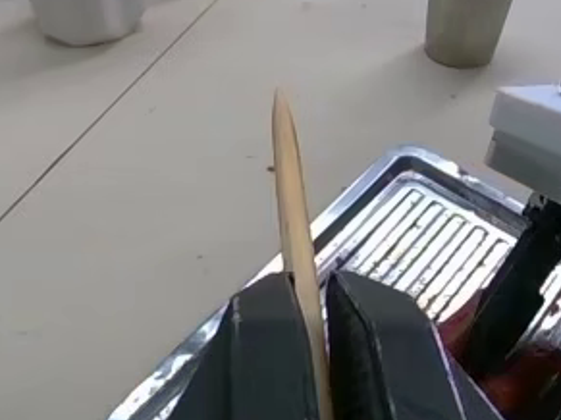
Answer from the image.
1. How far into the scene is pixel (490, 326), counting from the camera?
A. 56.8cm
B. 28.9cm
B. 28.9cm
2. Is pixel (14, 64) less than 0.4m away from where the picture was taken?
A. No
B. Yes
A. No
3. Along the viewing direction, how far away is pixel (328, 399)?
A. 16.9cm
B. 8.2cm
B. 8.2cm
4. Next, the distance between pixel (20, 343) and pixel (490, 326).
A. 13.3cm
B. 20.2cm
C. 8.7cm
B. 20.2cm
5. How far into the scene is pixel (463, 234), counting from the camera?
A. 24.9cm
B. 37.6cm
B. 37.6cm
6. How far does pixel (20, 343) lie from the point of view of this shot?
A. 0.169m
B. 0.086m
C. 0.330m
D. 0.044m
C. 0.330m
